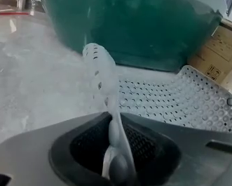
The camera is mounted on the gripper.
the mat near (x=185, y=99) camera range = 18 inches
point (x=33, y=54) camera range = 11 inches
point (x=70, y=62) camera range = 14 inches
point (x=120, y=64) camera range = 18 inches
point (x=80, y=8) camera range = 9 inches
